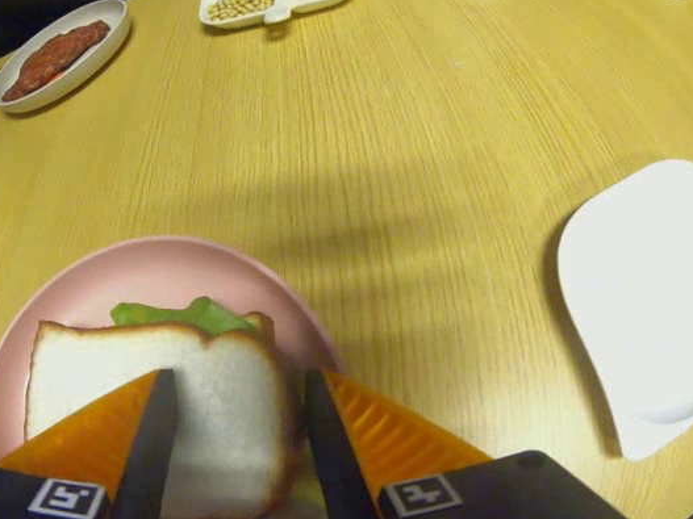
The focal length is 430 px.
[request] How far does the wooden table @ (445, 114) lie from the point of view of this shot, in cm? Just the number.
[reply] 25.1
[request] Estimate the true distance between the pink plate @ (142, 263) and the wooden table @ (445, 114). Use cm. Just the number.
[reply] 20.6
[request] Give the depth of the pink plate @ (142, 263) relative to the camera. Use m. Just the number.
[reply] 0.213
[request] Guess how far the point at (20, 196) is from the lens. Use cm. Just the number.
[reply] 28.4
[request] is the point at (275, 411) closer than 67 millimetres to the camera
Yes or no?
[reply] no
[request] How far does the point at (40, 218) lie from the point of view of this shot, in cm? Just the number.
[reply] 26.8
